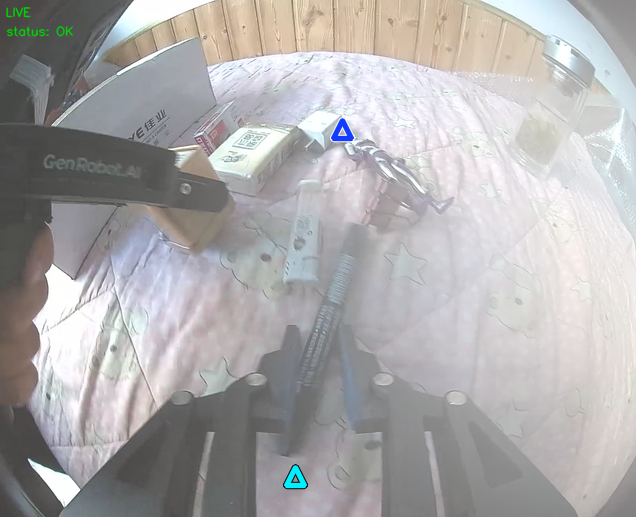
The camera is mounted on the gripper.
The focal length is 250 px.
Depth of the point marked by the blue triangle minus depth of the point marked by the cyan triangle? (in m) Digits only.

0.127

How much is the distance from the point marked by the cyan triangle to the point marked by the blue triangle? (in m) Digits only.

0.275

